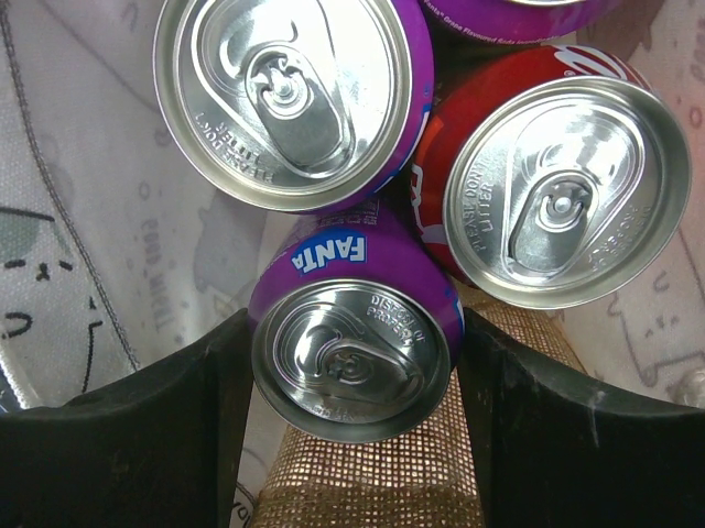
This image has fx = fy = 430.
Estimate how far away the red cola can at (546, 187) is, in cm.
9.5
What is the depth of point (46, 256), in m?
0.087
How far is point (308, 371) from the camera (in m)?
0.113
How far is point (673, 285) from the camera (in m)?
0.117
